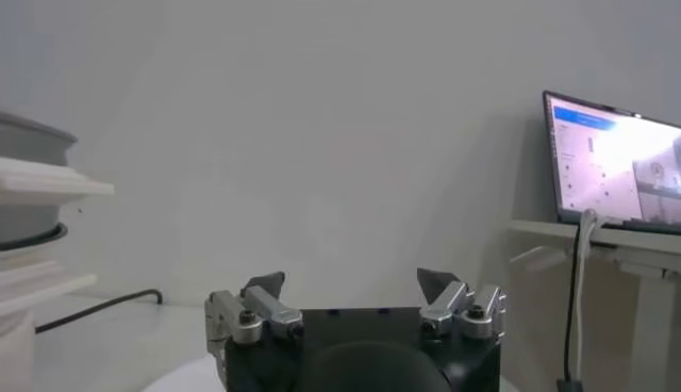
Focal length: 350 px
### distance from camera to point <403, 96>?
0.667 meters.

### Quick one: depth of point <414, 55>?
0.668 meters.

### Who's farther from the camera here, point <529, 113> or point <324, 210>?
Point <529, 113>.

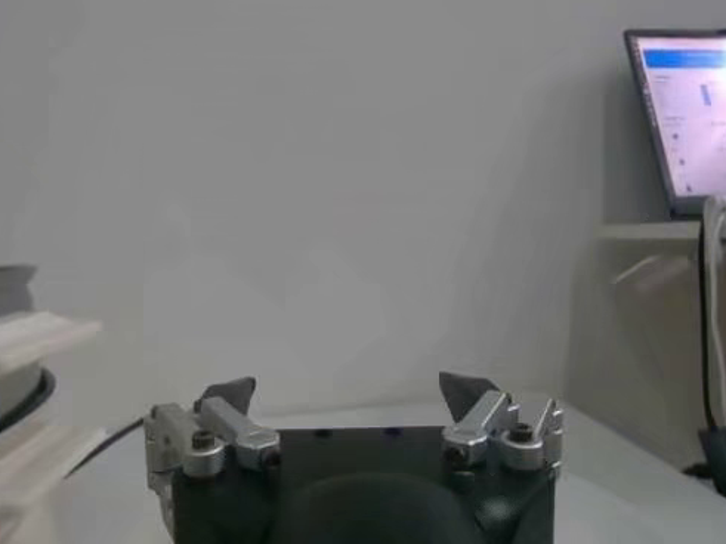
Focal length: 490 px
### distance from camera to point <216, 37>?
0.589 meters.

### Quick one: depth of point <182, 380>?
0.616 meters.

### Who's farther from the camera here, point <170, 83> or point <598, 102>?
Point <598, 102>.

